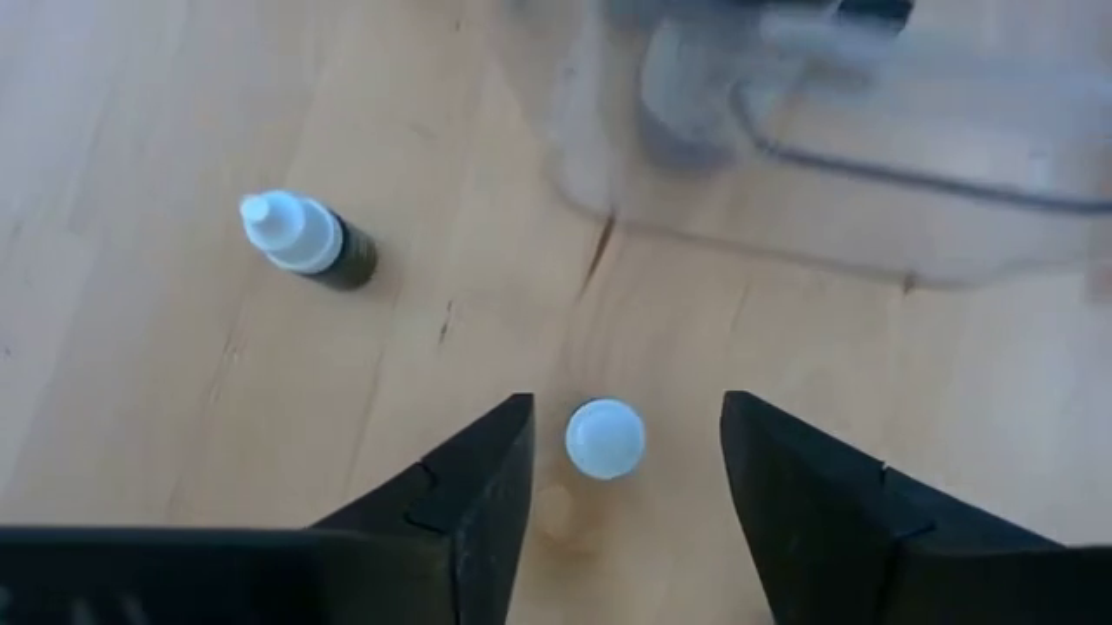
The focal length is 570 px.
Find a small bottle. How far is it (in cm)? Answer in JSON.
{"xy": [299, 233], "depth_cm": 12.8}
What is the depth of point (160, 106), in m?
0.17
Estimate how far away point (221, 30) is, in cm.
17.6
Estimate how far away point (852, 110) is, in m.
0.17
